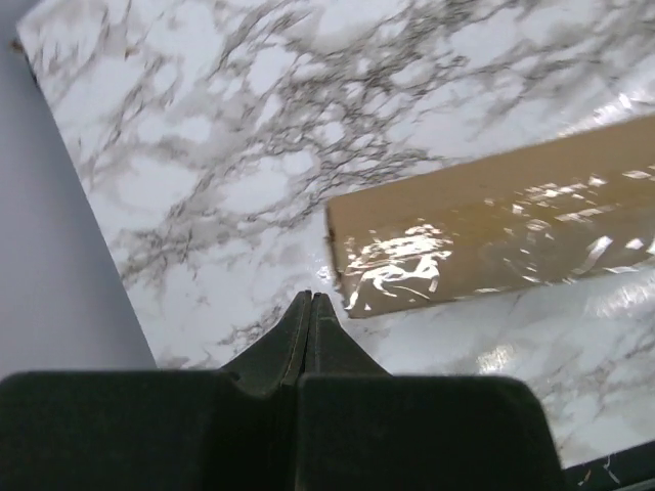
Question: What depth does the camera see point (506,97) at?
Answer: Approx. 347 mm

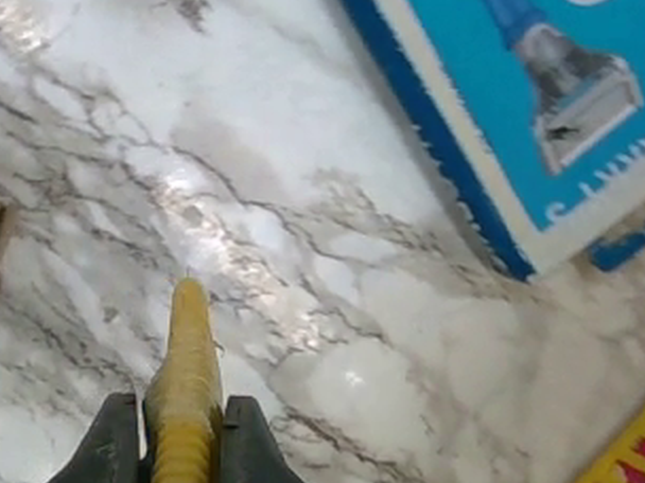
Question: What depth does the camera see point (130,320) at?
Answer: Approx. 334 mm

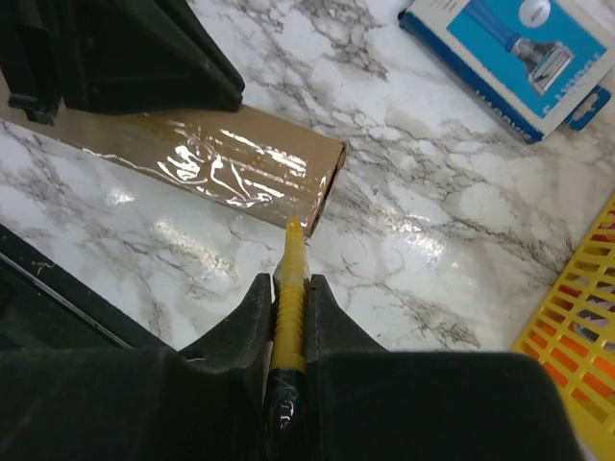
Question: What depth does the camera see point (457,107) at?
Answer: Approx. 400 mm

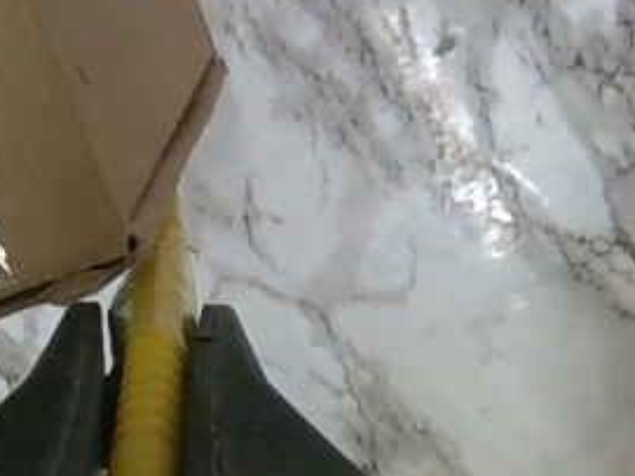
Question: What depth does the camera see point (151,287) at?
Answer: Approx. 148 mm

